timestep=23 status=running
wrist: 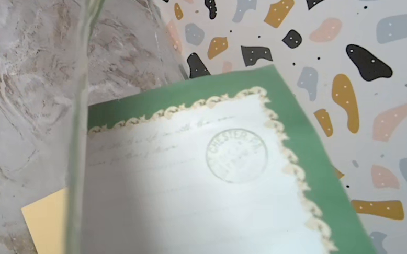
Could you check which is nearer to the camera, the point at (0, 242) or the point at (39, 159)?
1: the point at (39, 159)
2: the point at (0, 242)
2: the point at (0, 242)
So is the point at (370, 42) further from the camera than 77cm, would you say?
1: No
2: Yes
1: No
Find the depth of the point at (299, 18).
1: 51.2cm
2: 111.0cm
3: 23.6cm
1: 51.2cm
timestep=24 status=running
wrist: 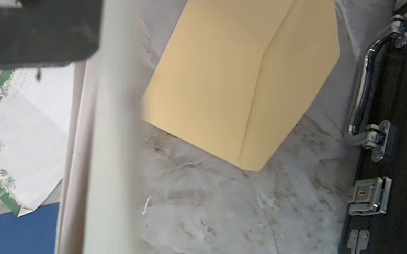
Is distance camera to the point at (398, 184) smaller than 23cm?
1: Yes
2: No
2: No
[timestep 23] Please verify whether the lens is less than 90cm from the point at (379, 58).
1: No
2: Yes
2: Yes
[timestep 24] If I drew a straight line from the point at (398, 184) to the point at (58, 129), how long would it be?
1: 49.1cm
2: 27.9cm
2: 27.9cm
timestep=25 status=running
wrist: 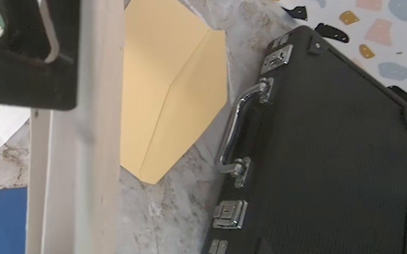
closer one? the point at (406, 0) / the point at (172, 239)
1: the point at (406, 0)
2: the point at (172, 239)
2: the point at (172, 239)
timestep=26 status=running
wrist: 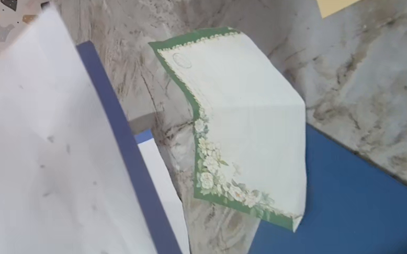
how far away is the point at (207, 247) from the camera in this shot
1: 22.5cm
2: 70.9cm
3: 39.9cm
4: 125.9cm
3: 39.9cm
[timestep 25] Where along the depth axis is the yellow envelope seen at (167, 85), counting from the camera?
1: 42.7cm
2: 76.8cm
1: 42.7cm
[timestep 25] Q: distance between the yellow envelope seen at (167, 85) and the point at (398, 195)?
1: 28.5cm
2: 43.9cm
1: 28.5cm
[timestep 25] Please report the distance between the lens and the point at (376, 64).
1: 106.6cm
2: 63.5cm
2: 63.5cm
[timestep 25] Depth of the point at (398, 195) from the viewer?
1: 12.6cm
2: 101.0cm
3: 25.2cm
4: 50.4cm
4: 50.4cm
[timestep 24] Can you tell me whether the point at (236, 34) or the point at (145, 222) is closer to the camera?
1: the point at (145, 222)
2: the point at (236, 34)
1: the point at (145, 222)
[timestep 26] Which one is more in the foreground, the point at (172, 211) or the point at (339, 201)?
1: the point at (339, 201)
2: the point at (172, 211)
1: the point at (339, 201)
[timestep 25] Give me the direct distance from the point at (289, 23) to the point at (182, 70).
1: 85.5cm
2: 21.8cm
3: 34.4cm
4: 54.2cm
2: 21.8cm
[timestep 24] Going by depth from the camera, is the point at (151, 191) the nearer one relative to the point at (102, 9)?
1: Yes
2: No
2: No
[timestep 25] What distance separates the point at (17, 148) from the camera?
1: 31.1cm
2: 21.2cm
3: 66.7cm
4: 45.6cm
1: 31.1cm
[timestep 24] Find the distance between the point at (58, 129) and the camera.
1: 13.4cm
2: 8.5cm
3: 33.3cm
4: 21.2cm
3: 33.3cm
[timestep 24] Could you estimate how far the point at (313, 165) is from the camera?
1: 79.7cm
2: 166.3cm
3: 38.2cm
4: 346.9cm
3: 38.2cm
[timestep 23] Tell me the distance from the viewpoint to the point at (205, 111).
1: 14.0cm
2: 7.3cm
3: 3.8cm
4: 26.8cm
1: 14.0cm
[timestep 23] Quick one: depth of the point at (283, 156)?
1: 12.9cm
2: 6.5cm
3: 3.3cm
1: 12.9cm
